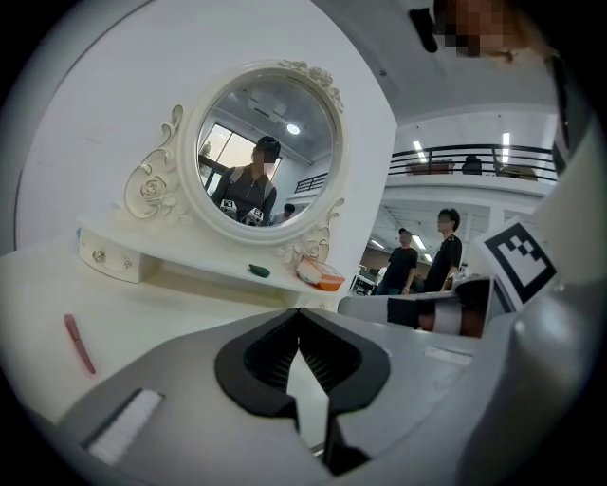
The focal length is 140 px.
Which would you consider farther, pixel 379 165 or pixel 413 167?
pixel 413 167

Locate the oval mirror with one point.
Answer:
(267,142)

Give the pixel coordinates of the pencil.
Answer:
[78, 343]

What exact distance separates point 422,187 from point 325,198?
2.565m

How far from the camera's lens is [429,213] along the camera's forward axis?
2.187 metres

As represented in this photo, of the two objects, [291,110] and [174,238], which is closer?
[174,238]

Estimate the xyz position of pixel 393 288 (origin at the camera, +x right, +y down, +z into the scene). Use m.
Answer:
(1.450, 0.705, 1.914)

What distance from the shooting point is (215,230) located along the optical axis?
34.0cm

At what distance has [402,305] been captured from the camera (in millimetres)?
83

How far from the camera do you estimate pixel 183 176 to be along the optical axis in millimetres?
271

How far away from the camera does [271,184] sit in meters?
0.419

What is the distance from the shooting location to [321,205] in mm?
478

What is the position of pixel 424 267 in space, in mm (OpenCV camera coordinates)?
(4632, 918, 4245)

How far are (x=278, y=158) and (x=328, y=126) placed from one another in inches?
10.42

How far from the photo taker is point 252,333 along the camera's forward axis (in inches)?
2.70

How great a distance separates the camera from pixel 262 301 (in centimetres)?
38.9

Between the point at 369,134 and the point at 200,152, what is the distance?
73.2 centimetres

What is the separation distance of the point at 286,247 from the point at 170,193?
36.3 cm
